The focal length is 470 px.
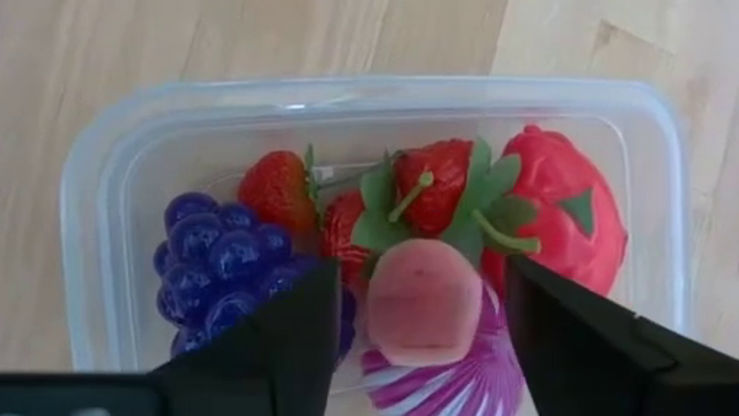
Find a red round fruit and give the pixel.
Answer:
(565, 214)

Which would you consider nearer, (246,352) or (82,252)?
(246,352)

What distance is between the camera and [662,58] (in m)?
0.21

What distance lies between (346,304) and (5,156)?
0.335 feet

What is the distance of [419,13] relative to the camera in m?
0.17

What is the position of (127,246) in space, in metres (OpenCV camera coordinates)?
(-0.072, 0.011, 0.140)

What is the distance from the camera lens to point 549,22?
18.6 cm

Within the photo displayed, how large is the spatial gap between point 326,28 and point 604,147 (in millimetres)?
129

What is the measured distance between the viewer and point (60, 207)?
13.4 cm

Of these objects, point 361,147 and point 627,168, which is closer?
point 361,147

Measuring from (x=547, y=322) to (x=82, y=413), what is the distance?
2.78 inches

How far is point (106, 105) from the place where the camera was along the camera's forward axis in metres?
0.14

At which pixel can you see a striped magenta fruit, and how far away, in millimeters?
(440, 389), 127 millimeters

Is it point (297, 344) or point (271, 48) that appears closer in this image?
point (297, 344)

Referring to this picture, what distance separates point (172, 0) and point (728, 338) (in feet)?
0.96

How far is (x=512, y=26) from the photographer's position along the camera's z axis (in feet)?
0.59

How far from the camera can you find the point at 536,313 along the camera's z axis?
0.09m

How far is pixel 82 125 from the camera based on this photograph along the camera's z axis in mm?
134

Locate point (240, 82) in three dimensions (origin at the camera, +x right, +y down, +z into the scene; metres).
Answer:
(-0.041, -0.040, 0.148)

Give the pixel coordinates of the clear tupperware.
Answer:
(99, 179)
